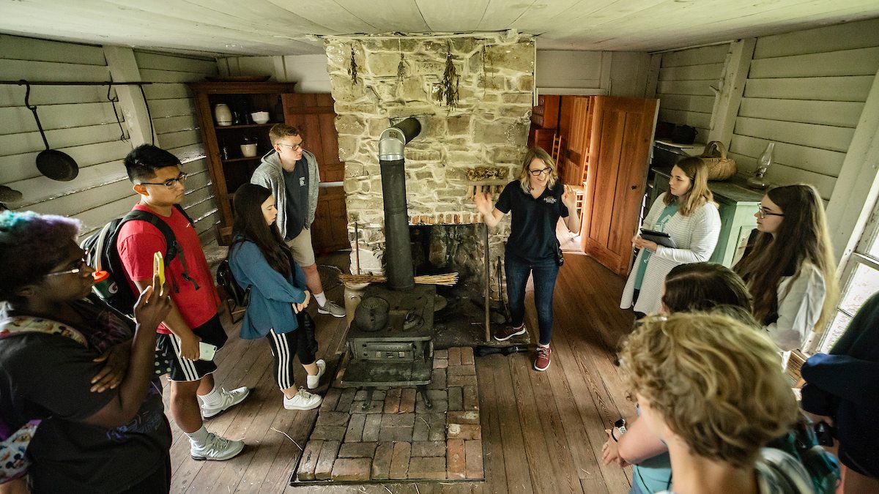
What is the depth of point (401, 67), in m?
3.160
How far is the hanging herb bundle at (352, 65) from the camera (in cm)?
314.6
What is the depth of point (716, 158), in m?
3.049
